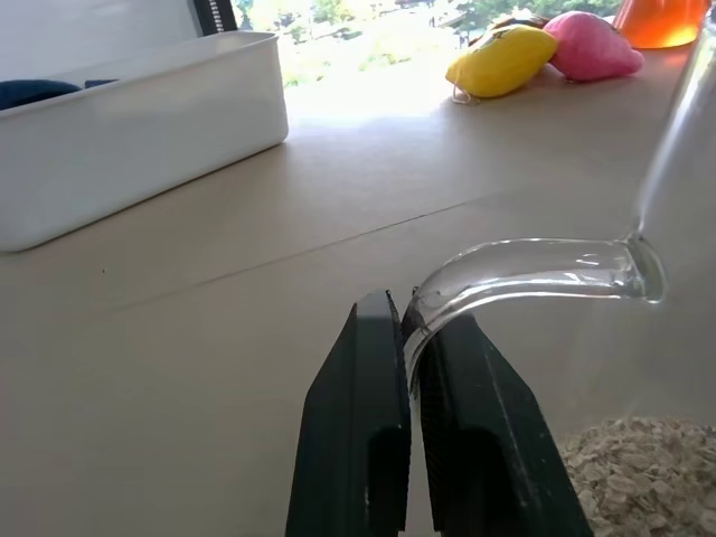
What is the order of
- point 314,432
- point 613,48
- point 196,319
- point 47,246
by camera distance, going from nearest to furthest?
point 314,432 < point 196,319 < point 47,246 < point 613,48

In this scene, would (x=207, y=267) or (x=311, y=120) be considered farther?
(x=311, y=120)

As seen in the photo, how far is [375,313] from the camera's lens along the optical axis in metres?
0.080

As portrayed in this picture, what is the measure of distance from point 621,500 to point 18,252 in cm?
33.4

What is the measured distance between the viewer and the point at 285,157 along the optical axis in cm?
35.6

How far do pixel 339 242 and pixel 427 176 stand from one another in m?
0.092

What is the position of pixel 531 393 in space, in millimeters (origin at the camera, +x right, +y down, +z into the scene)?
(26, 19, 68)

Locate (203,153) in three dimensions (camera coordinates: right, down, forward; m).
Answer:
(-0.118, -0.086, 0.328)

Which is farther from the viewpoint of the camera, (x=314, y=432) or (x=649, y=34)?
(x=649, y=34)

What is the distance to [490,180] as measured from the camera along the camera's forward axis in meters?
0.272

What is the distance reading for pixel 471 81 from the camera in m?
0.412

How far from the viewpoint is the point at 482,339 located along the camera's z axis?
75 millimetres

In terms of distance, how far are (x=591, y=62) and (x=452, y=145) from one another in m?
0.190

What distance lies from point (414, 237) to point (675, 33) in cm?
46.1

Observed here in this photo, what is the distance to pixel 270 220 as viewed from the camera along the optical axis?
266 mm

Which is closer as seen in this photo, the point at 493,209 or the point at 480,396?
the point at 480,396

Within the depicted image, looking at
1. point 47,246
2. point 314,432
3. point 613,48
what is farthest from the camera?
point 613,48

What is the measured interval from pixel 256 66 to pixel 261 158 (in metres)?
0.069

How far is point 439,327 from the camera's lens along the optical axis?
0.252 ft

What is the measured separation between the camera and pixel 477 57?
0.403m

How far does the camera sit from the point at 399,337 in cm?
7.5

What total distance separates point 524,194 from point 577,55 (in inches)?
9.68

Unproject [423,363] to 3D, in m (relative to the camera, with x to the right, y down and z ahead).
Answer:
(0.011, 0.017, 0.078)
